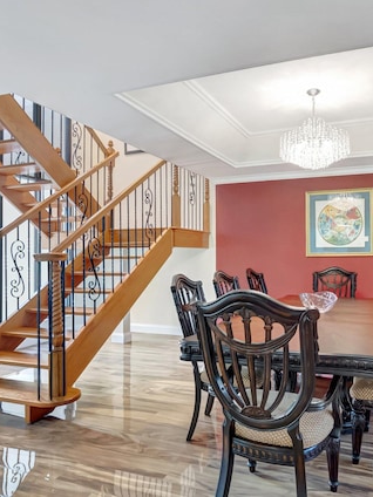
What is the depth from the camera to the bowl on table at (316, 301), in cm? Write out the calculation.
Edge pixels: (301, 301), (338, 298)
Real size parallel to the image plane ≈ 29.7 cm
Size in the image = √((338 - 301)² + (301 - 298)²) = 37 px
Focal length ≈ 390 px
Depth = focal length × real size / size in the image = 390 × 29.7 / 37 = 313.1 cm
